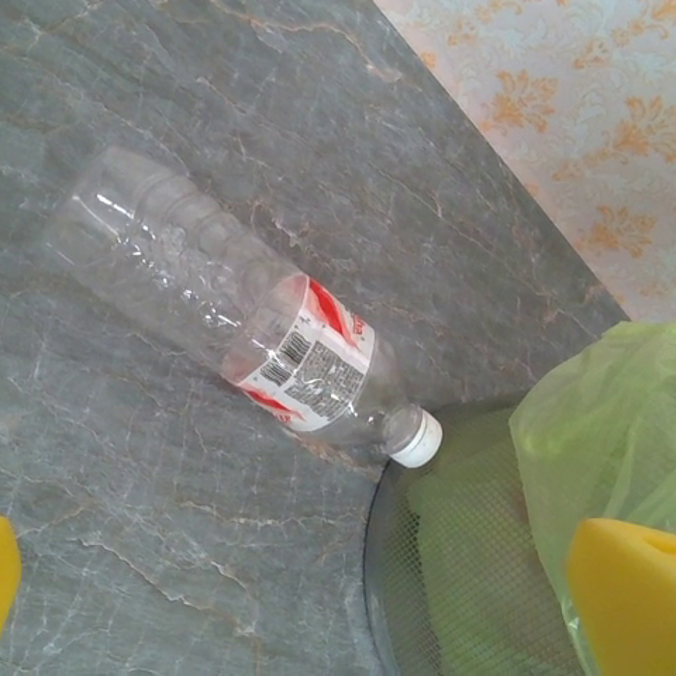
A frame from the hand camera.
<question>From the camera's view, which of right or left makes the statement 'the bottle seen at [137, 233] lies to the ___ of the white cap seen at [424, 444]' untrue?</question>
<answer>right</answer>
<question>From the camera's view, the space between the white cap seen at [424, 444] and the red-and-white label seen at [309, 383] lies on which side of the red-and-white label seen at [309, 383], left or right?</question>
<answer>right</answer>
<question>When passing the bottle seen at [137, 233] over to the red-and-white label seen at [309, 383], does the object travel rightward in the photo?</question>
<answer>yes</answer>
